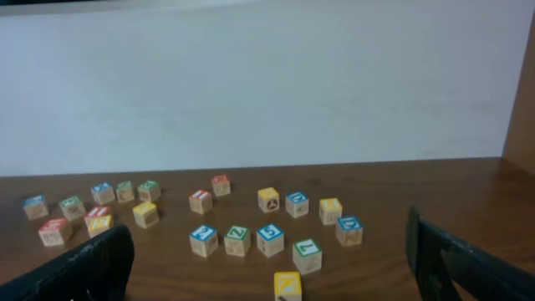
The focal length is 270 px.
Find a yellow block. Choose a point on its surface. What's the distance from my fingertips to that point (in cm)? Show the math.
Where the fingertips would meet: at (264, 249), depth ≈ 9.5 cm
Yellow block: at (287, 278), depth ≈ 31.2 cm
Forward = object depth - fingertip depth = 31.2 - 9.5 = 21.7 cm
Right of the fingertips ≈ 2.6 cm
Down from the fingertips ≈ 11.5 cm
Total distance = sqrt(forward^2 + right^2 + down^2) = sqrt(21.7^2 + 2.6^2 + 11.5^2) = 24.7 cm
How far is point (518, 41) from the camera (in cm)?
55.0
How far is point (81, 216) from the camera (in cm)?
50.1
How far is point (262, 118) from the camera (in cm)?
60.6
